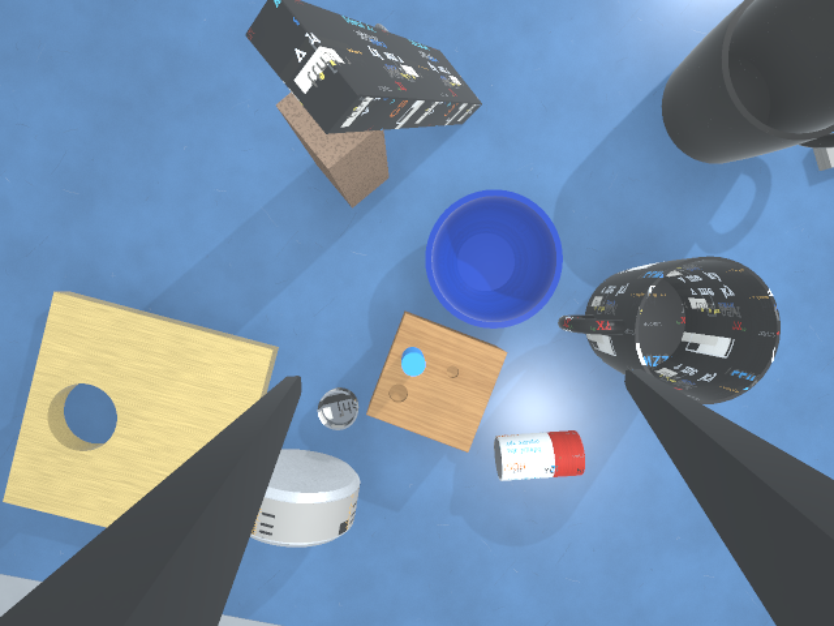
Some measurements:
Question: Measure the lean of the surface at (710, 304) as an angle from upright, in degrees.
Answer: 3

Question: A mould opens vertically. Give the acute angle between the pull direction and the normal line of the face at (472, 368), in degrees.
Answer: 0

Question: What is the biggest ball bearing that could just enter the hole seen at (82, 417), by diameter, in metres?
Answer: 0.05

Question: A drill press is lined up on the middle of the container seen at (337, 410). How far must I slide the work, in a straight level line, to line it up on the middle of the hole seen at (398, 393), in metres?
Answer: 0.05

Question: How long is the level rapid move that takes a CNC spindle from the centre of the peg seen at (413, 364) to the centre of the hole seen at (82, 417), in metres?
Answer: 0.25

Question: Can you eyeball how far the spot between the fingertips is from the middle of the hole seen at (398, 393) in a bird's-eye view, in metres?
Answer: 0.05

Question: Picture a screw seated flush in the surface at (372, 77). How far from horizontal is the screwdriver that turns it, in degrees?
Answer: 29

